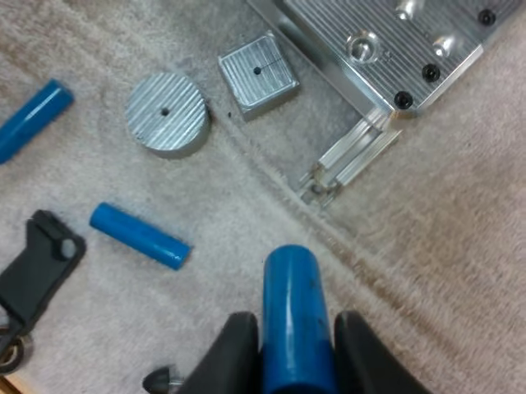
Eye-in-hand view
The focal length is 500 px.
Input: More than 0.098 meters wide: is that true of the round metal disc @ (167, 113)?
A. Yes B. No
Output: B.
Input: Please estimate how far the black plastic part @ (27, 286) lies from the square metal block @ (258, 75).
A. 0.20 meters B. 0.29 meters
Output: A.
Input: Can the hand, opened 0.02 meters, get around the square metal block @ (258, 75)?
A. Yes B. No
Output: B.
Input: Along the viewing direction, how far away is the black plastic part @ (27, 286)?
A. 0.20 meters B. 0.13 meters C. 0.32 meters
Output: C.
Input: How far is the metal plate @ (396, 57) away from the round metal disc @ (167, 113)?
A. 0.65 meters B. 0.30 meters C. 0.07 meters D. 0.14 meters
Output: D.
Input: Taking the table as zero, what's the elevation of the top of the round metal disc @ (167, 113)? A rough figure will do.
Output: 0.03 meters
